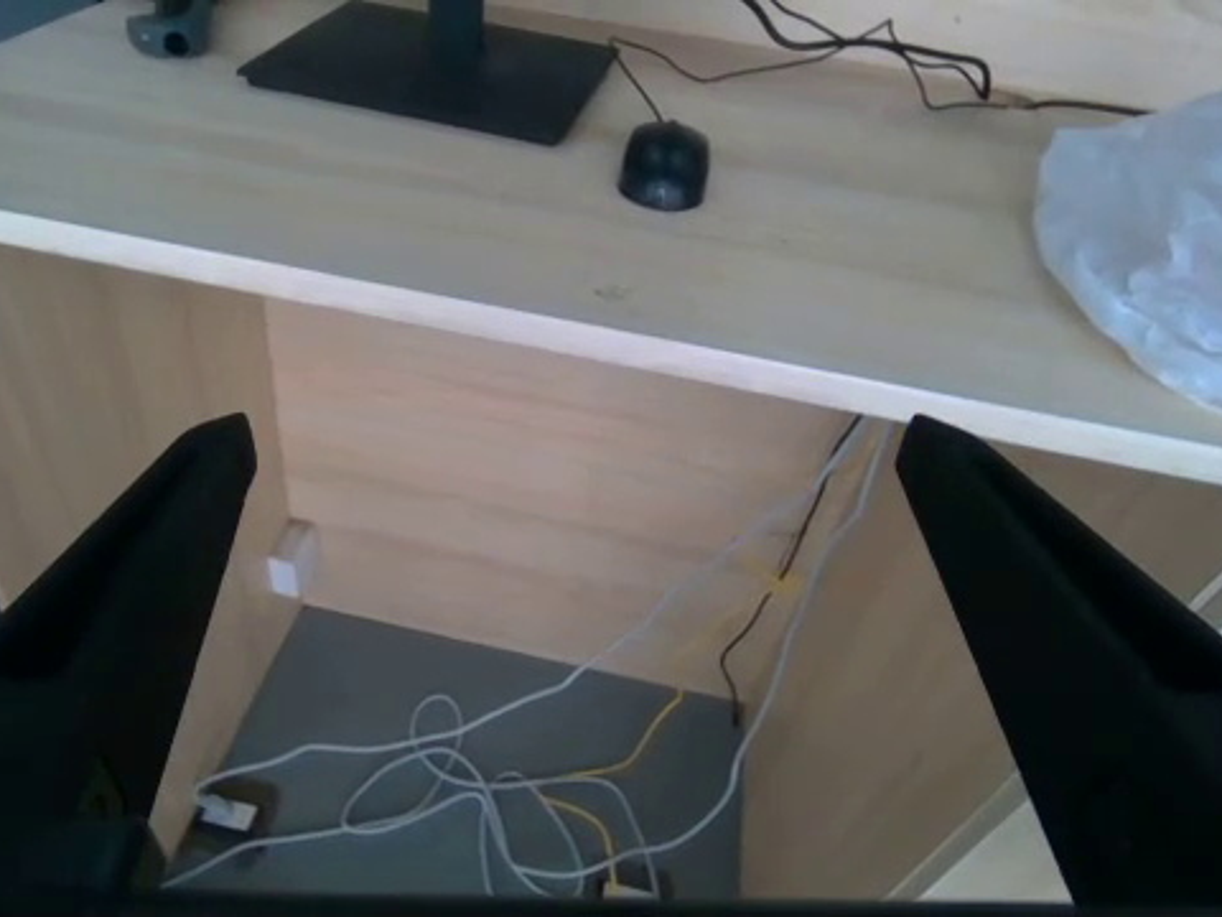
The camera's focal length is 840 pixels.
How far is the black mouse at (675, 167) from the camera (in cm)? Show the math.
True size ≈ 4.7 cm
Edges: (624, 157), (706, 174)
Size in pixels = √((706 - 624)² + (174 - 157)²) = 84 px
Distance from the camera = focal length · true size / size in pixels = 840 · 4.7 / 84 = 47.0 cm
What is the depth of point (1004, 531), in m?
0.105
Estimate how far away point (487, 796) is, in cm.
113.4
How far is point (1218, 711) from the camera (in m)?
0.078
